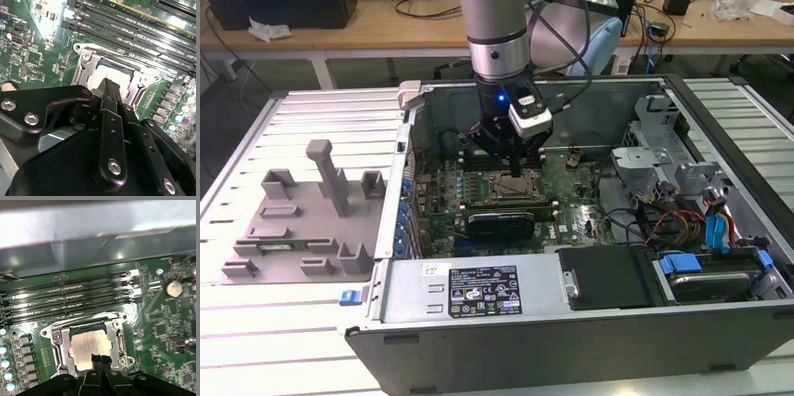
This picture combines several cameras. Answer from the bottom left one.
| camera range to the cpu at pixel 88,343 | 18.1 cm |
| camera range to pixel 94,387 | 9.1 cm |
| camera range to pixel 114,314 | 19.1 cm |
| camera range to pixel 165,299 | 20.6 cm |
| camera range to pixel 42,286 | 17.4 cm |
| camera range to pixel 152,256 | 19.2 cm |
